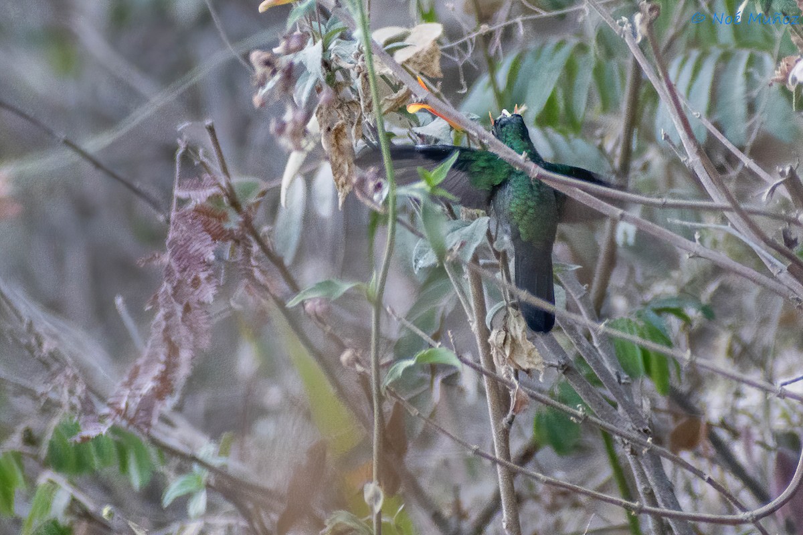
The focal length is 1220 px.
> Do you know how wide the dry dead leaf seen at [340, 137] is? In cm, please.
Approximately 1.5 cm
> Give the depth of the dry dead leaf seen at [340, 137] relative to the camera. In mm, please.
Approximately 442 mm
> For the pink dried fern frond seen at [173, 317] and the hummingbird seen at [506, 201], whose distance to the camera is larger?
The hummingbird
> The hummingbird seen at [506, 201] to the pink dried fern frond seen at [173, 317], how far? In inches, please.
Approximately 6.5 in
